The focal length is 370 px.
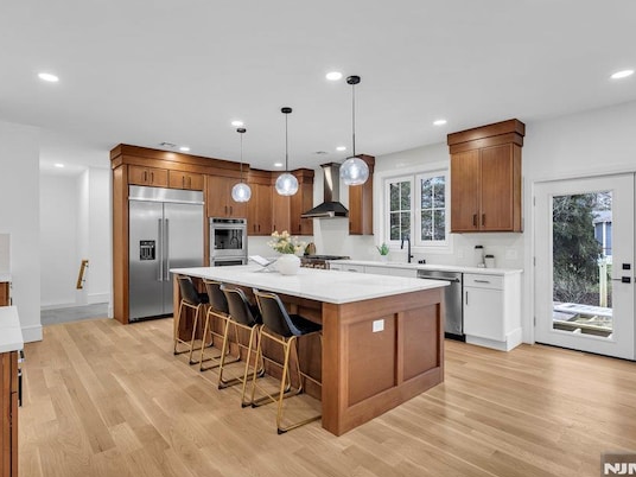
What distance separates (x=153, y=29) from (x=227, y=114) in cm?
170

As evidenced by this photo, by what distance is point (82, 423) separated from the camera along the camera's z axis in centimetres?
252

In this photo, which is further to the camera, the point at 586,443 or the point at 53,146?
the point at 53,146

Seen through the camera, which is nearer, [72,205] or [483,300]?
[483,300]

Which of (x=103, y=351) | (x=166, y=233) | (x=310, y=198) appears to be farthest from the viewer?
(x=310, y=198)

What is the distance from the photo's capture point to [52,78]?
3.05 metres

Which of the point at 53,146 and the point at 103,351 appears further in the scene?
the point at 53,146

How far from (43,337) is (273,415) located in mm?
3730

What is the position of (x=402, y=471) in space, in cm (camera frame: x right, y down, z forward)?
(47, 129, 211)

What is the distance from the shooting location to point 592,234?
4.21 m

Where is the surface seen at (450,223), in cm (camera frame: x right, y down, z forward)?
(179, -21, 519)

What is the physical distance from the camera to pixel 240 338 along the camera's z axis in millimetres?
3861

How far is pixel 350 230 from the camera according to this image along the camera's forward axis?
635 cm

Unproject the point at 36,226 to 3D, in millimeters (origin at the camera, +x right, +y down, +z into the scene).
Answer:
(-3479, -156, 4377)

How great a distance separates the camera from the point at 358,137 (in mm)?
5080

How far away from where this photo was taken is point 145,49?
104 inches

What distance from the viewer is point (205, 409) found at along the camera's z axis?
275 centimetres

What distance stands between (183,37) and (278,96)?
1224 mm

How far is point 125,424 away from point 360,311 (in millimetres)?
1808

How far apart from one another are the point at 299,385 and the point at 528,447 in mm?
1611

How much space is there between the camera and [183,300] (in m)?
3.95

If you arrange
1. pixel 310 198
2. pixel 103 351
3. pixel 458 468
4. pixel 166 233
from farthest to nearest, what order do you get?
pixel 310 198 > pixel 166 233 > pixel 103 351 > pixel 458 468

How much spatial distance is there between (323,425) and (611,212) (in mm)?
3743
